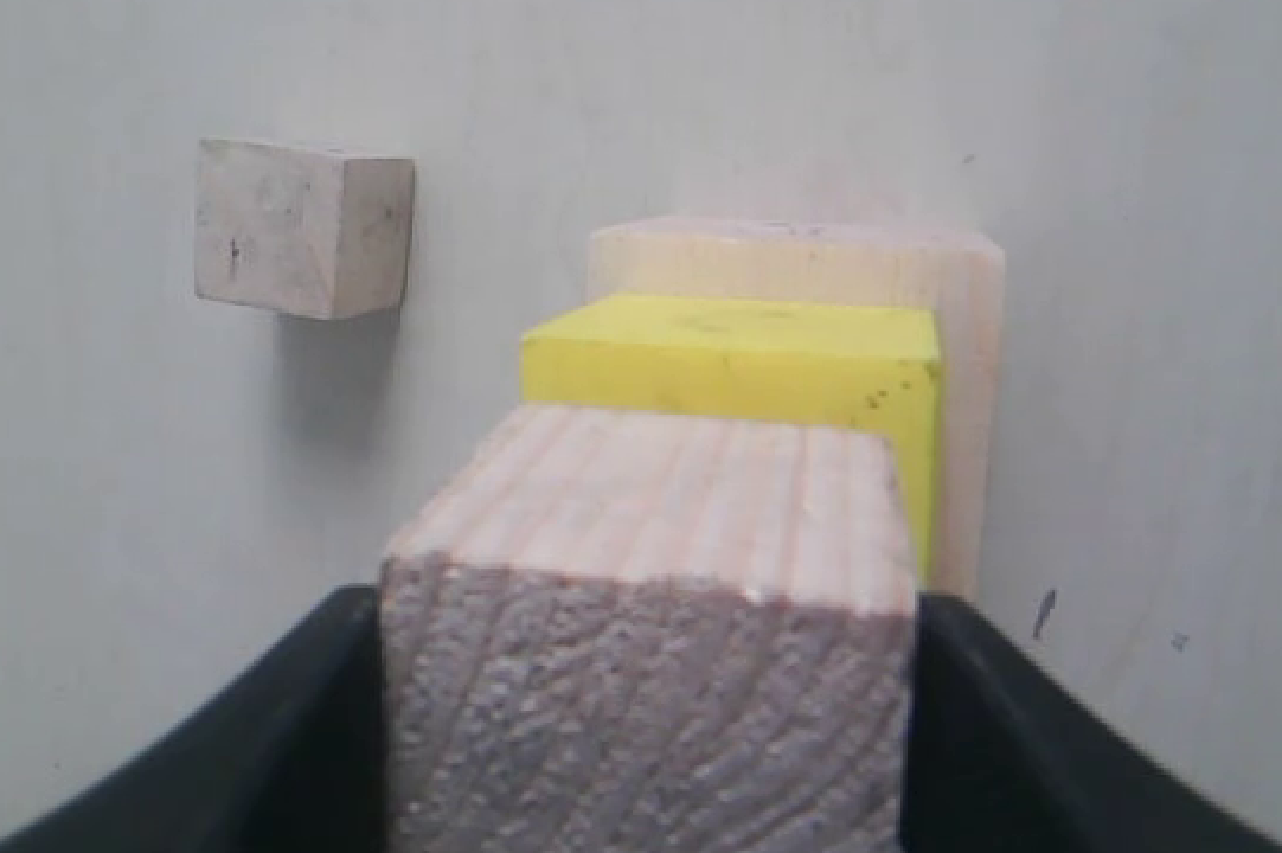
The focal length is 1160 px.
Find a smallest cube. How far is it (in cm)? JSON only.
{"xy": [302, 228], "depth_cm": 28.2}
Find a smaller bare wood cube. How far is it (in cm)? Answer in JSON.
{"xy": [648, 681], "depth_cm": 9.9}
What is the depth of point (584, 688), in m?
0.094
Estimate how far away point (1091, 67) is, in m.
0.275
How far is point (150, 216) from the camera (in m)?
0.333
